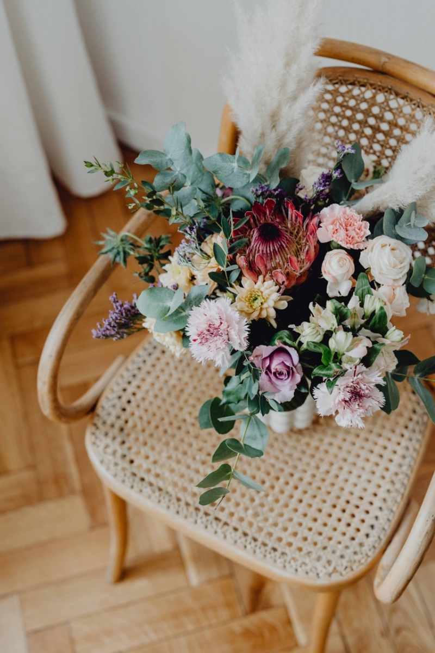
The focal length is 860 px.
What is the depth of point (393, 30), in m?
1.29
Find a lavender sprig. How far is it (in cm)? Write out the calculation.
Position in the image: (120, 320)
Endpoints: (95, 337), (137, 299)
Apparent size = sqrt((137 - 95)^2 + (337 - 299)^2) = 57 px
Real size: about 6.2 cm
Depth = focal length * real size / apparent size = 860 * 6.2 / 57 = 93.5 cm
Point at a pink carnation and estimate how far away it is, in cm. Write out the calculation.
Position in the image: (352, 396)
Endpoints: (317, 411), (384, 382)
Apparent size = sqrt((384 - 317)^2 + (411 - 382)^2) = 73 px
Real size: about 7.0 cm
Depth = focal length * real size / apparent size = 860 * 7.0 / 73 = 82.5 cm
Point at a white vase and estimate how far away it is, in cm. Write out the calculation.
Position in the image: (291, 417)
Endpoints: (267, 425), (315, 409)
Apparent size = sqrt((315 - 267)^2 + (425 - 409)^2) = 51 px
Real size: about 6.4 cm
Depth = focal length * real size / apparent size = 860 * 6.4 / 51 = 107.9 cm
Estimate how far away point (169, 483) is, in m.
1.08
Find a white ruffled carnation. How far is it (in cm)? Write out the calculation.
Position in the image: (216, 331)
Endpoints: (216, 363), (219, 297)
Apparent size = sqrt((219 - 216)^2 + (363 - 297)^2) = 66 px
Real size: about 6.4 cm
Depth = focal length * real size / apparent size = 860 * 6.4 / 66 = 83.4 cm
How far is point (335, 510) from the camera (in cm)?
105.4
